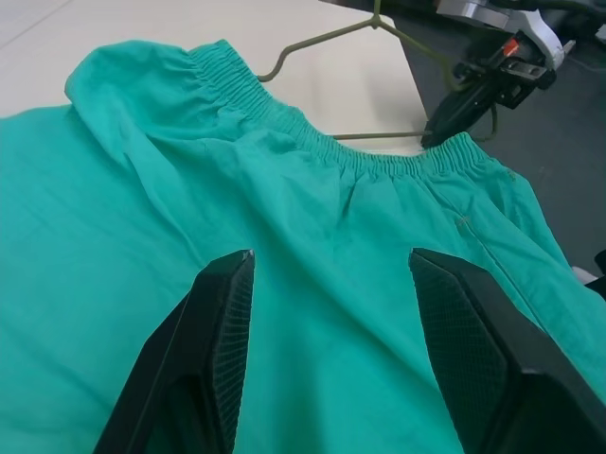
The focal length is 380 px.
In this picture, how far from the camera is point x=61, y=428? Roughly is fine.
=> 13 cm
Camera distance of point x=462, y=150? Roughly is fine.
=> 26 cm
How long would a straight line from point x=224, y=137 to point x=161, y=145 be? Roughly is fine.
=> 4 cm
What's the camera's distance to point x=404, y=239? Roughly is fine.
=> 22 cm
